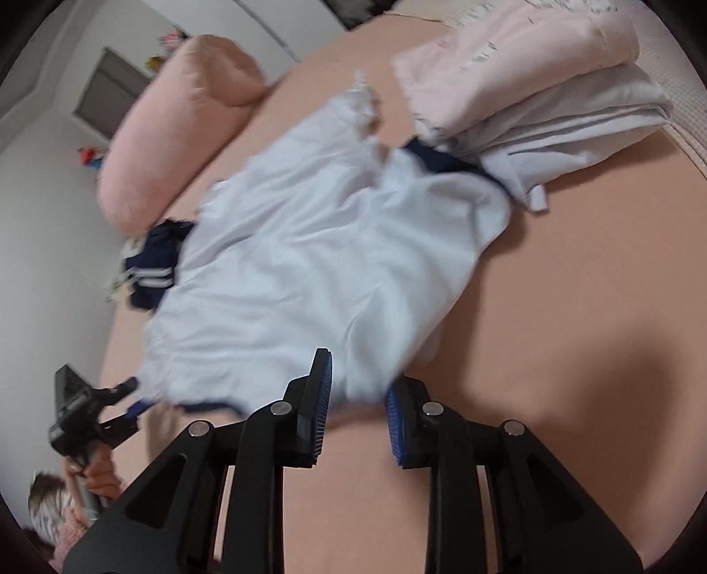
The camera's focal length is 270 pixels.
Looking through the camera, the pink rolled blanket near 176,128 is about sixty-one centimetres away.
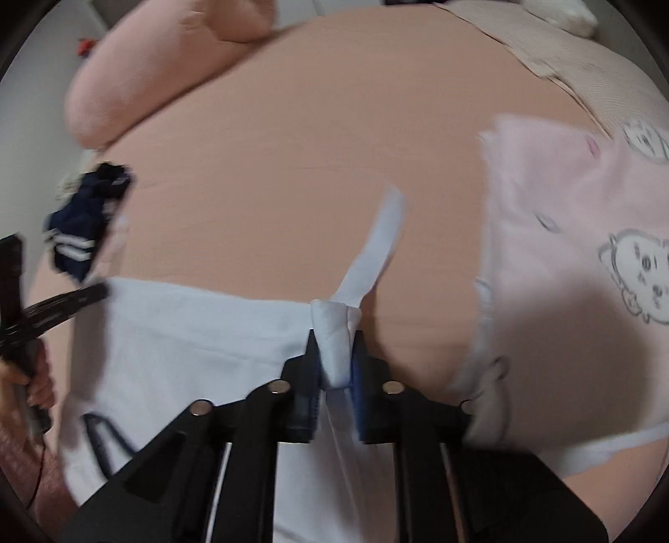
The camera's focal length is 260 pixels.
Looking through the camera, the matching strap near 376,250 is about fifteen centimetres away.
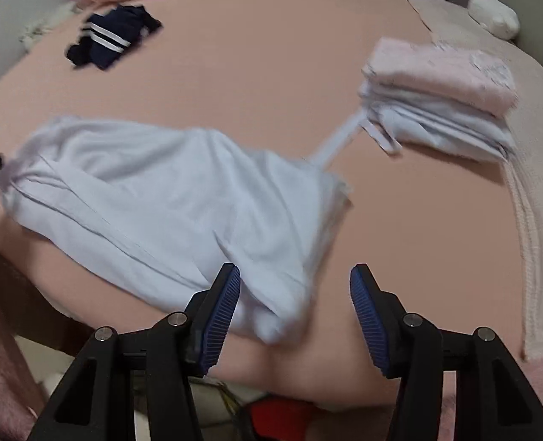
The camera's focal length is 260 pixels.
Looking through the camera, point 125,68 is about thirty-four centimetres away.
